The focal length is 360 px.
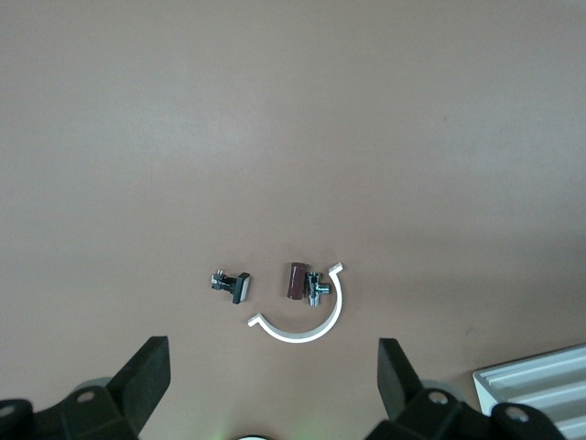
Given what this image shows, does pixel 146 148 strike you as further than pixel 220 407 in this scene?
No

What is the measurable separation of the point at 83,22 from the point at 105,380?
647mm

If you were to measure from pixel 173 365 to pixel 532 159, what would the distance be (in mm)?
746

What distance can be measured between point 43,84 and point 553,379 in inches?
40.65

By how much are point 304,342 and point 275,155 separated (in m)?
0.345

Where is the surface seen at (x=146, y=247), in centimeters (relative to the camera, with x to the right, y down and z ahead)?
(-27.1, 4.2, 64.1)

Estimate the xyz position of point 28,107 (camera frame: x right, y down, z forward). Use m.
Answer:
(-0.463, -0.201, 0.610)

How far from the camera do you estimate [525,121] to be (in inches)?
23.39

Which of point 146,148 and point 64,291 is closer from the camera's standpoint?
point 146,148

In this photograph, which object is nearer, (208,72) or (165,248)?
(208,72)

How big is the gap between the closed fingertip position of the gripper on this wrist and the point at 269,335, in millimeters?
517

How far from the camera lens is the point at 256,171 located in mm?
618

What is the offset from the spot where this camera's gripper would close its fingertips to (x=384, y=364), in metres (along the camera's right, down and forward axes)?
(0.046, -0.006, -0.022)

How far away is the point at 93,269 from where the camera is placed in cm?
64.9

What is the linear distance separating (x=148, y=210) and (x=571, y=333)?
800 millimetres

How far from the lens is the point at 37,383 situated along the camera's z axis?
26.88 inches

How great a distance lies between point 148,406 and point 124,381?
0.066ft

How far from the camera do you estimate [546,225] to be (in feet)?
2.027

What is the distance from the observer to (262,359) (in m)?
0.665

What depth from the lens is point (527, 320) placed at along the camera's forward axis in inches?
25.31

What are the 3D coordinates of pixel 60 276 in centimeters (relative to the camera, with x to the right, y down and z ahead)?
(-43.6, 9.7, 65.2)

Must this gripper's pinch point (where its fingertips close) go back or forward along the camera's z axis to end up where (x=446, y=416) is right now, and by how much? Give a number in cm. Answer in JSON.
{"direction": "back", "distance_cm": 6.7}

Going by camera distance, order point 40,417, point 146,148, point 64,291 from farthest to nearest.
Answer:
point 64,291 > point 146,148 > point 40,417

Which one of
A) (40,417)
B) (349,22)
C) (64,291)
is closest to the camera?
(40,417)

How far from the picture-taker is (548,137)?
59.7 centimetres

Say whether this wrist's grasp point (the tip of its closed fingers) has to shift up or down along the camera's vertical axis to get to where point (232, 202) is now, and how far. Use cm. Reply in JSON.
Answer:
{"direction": "up", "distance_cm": 10.1}

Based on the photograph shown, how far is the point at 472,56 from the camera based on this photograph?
58.2 cm
